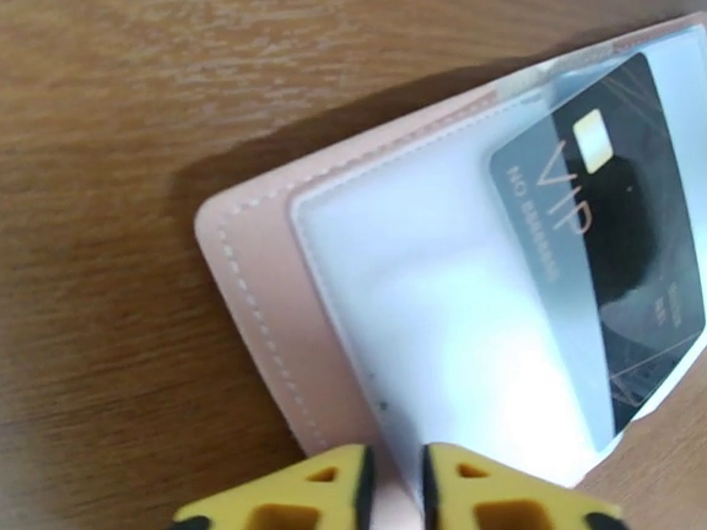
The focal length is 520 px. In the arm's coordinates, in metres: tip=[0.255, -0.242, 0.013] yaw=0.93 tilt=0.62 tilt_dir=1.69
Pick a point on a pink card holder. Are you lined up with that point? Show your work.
Pink card holder: at (266, 293)
Spot straight below the gripper: (400, 437)
Offset right in the image ≈ -0.026 m
Offset up in the image ≈ 0.034 m
Image right, in the arm's axes = (cos(yaw), sin(yaw)) = (cos(0.93), sin(0.93)) = (0.598, 0.802)
Image up, in the arm's axes = (-sin(yaw), cos(yaw)) = (-0.802, 0.598)
Move = offset right * image right + offset up * image up = -0.026 * (0.598, 0.802) + 0.034 * (-0.802, 0.598) = (-0.043, -0.001) m
New position = tip + move = (0.255, -0.242) + (-0.043, -0.001) = (0.212, -0.243) m
Length of the move = sqrt((-0.043)^2 + (-0.001)^2) = 0.043 m
Lined up (within 0.02 m)? 0.043 >= 0.02, so no
